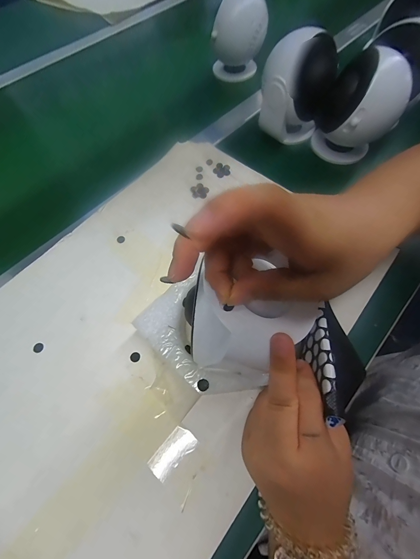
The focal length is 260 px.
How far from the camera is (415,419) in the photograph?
0.681ft

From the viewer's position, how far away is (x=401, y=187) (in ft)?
0.653

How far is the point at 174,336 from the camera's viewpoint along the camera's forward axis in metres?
0.248

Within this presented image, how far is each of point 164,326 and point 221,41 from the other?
50.6 centimetres

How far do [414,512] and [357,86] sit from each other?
0.442m

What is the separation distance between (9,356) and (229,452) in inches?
9.74

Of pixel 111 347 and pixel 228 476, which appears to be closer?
pixel 228 476

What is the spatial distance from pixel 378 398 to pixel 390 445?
0.045 metres

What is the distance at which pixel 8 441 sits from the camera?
9.74 inches

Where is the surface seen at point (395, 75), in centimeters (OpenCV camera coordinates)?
(22.4, -24.7, 31.2)

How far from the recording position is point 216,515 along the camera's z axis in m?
0.217

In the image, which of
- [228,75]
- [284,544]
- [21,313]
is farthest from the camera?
[228,75]

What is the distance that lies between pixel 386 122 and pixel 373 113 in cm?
2.8

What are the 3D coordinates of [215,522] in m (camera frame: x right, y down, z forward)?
(0.005, 0.202, 0.215)

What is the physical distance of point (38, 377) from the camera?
10.76 inches

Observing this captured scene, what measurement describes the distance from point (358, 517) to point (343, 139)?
1.371 feet

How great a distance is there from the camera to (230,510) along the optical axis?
0.216 m

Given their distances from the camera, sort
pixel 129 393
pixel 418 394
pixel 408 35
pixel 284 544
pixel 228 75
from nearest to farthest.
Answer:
pixel 284 544 → pixel 418 394 → pixel 129 393 → pixel 408 35 → pixel 228 75

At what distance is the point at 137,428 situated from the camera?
25.0 centimetres

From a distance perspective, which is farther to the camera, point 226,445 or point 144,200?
point 144,200

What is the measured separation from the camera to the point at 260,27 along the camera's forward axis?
0.454 meters

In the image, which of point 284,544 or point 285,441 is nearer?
point 285,441

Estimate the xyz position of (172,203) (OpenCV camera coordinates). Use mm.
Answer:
(-52, -108, 365)
